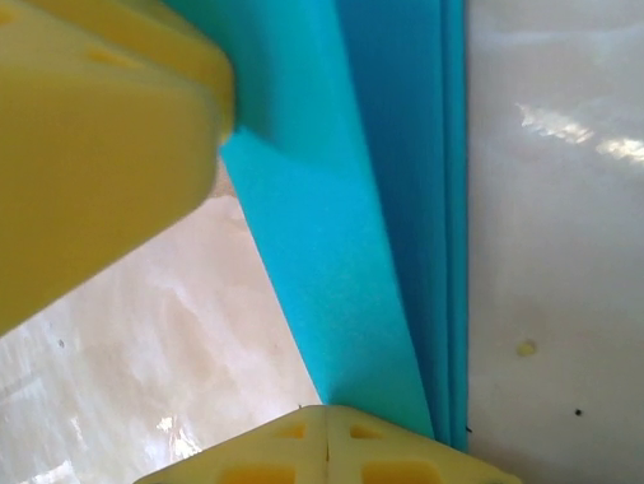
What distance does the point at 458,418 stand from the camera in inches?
2.98

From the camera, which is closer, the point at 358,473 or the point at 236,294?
the point at 358,473

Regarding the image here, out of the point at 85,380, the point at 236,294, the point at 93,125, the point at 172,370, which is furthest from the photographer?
the point at 85,380

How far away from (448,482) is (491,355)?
1.8cm

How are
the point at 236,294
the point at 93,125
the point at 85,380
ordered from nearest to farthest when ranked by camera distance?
the point at 93,125 → the point at 236,294 → the point at 85,380

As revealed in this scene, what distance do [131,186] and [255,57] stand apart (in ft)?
0.090

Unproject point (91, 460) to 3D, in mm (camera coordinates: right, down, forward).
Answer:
(-85, 80, 184)

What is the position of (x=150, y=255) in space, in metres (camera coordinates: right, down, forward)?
(-0.046, 0.004, 0.135)

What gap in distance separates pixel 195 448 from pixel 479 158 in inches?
4.16

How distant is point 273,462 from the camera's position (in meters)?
0.070

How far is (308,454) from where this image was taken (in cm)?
7.2

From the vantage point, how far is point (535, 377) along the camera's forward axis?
68 mm

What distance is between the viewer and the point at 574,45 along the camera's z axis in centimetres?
6.0

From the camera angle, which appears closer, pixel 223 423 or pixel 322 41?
pixel 322 41

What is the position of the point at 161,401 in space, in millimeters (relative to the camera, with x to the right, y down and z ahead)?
(-45, 45, 141)

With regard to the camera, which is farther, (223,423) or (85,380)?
(85,380)

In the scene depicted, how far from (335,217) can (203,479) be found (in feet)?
0.131

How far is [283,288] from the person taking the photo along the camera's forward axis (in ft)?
0.296

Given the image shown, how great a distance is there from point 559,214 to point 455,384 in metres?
0.029

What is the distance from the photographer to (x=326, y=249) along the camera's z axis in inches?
3.08

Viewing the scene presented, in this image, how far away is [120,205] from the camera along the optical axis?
5.5cm

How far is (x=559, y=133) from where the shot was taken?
0.204ft
